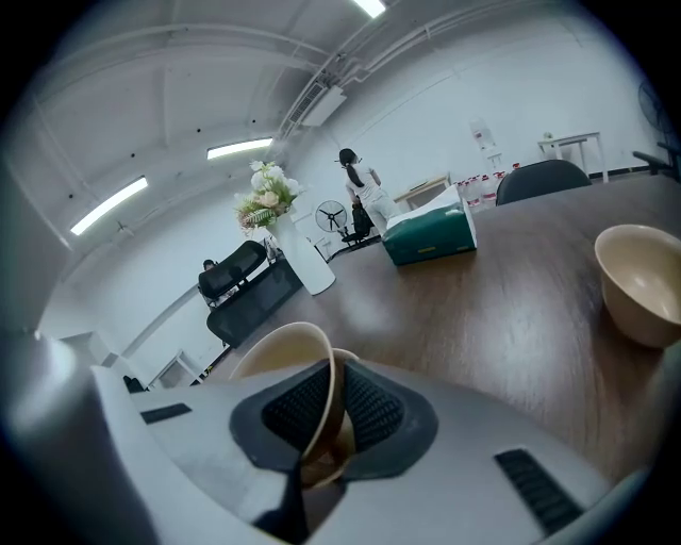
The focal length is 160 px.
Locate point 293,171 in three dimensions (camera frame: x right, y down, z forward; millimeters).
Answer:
(-1218, -2779, 3597)

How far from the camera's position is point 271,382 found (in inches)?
2.79

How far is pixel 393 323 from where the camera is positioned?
197mm

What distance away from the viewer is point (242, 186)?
2903 mm

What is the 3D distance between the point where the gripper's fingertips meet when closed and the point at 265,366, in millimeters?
74

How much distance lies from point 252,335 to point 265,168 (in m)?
0.47

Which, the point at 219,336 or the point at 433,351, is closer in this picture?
the point at 433,351

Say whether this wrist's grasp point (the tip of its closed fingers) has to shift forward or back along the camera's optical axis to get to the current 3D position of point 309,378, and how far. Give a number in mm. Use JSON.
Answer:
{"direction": "back", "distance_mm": 24}

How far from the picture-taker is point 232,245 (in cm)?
276.1

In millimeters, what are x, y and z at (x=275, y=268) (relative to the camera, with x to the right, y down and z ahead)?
(-341, -58, 802)

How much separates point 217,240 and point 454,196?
3.51 metres

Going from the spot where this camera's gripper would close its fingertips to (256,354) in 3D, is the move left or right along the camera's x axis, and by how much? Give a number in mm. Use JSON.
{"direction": "left", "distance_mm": 71}

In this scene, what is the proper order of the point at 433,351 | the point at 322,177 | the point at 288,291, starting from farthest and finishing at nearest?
the point at 322,177 > the point at 288,291 > the point at 433,351

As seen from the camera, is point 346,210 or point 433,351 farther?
point 346,210

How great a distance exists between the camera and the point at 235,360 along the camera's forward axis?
37.5 centimetres

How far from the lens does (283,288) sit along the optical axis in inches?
30.73

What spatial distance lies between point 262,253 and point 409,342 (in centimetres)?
75.0

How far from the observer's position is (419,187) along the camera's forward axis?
1.71 metres

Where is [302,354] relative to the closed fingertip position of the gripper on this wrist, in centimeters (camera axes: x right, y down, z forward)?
(-2.6, 1.3, 2.6)

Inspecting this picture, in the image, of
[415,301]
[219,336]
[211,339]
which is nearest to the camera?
[415,301]

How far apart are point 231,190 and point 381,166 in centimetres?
303.7

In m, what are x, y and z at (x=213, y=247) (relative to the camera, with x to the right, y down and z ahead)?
(-2.375, -0.608, 2.522)

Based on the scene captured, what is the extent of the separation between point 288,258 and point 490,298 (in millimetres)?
424

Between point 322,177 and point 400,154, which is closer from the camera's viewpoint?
point 400,154

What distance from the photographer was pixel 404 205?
2.70 meters

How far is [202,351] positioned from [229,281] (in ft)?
9.52

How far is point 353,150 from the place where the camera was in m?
2.55
